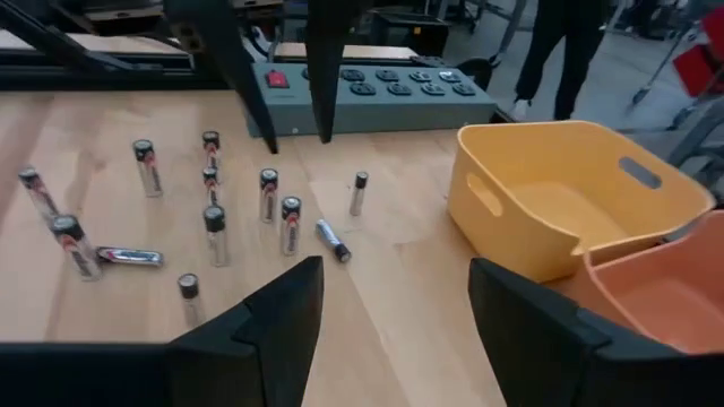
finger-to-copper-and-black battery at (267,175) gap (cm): 19.4
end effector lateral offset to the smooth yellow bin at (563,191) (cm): 21.6 right
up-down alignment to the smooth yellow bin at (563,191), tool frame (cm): 7.6 down
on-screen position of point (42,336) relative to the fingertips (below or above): below
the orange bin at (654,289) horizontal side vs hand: right
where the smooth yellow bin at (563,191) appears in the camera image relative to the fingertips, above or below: above
